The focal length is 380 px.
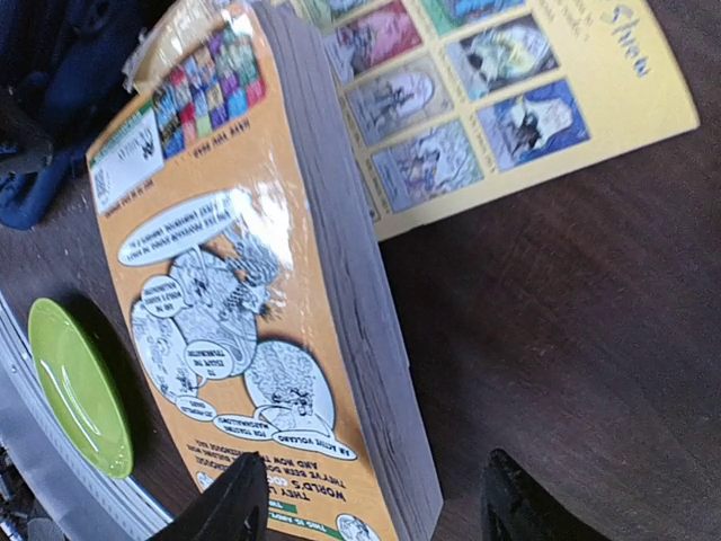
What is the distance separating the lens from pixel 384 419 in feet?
0.372

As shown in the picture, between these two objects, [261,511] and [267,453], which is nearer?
[261,511]

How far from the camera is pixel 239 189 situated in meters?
0.104

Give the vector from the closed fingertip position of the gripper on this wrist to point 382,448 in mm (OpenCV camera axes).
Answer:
(3, 2, 18)

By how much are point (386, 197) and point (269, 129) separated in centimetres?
4.5

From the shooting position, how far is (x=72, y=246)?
206 millimetres

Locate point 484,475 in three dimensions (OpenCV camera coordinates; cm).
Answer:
(3.1, 5.4, 8.7)

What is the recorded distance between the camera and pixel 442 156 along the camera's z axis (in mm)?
113

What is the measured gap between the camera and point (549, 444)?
4.86 inches

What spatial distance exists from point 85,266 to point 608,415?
29.2 cm

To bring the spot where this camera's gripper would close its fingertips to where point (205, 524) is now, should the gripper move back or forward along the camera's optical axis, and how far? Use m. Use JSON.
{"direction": "back", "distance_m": 0.035}

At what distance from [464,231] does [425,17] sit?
72 mm

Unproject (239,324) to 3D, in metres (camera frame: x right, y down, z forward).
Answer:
(-0.040, 0.018, 0.116)

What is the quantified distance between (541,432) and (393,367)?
0.064m

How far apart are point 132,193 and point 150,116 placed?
0.105ft

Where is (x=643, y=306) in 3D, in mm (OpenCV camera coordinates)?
(92, 13, 103)

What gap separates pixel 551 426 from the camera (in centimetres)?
12.2

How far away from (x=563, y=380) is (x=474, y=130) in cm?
8.9

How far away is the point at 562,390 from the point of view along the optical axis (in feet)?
0.388

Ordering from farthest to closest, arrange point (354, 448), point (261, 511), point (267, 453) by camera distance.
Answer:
point (267, 453) → point (354, 448) → point (261, 511)

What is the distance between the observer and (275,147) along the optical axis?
0.095m

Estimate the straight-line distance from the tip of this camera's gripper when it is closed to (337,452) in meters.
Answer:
0.022

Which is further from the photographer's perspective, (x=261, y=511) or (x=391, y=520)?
(x=391, y=520)

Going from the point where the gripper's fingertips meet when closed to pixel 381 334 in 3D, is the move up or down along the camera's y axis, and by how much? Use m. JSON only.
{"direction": "up", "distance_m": 0.034}

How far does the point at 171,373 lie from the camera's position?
145mm

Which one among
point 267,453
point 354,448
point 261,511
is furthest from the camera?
point 267,453
